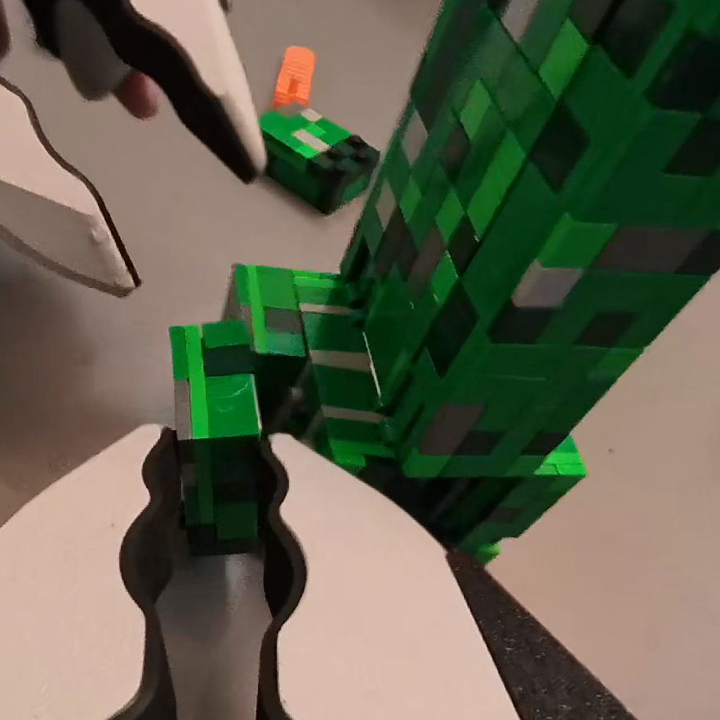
Q1. At what distance from the camera does the spot at pixel column 131, row 655 appear?
A1. 6.8 cm.

Q2. When you look at this picture and think about how far things are from the camera, which would you say is nearer, the spot at pixel column 598, row 148 or the spot at pixel column 462, row 628?
A2. The spot at pixel column 462, row 628.

Q3. depth of the spot at pixel column 665, row 37
A3. 9.9 cm.

Q4. Let me know the depth of the spot at pixel column 466, row 221.
A4. 13.5 cm.

Q5. the depth at the spot at pixel column 400, row 171?
A5. 16.2 cm.

Q6. How far off is the spot at pixel column 639, row 148 from whoever took this picture?
A6. 10.5 cm.

Q7. How far would I have to move to get from the spot at pixel column 639, row 148 to the spot at pixel column 131, row 655 in a straight line?
A7. 9.3 cm.

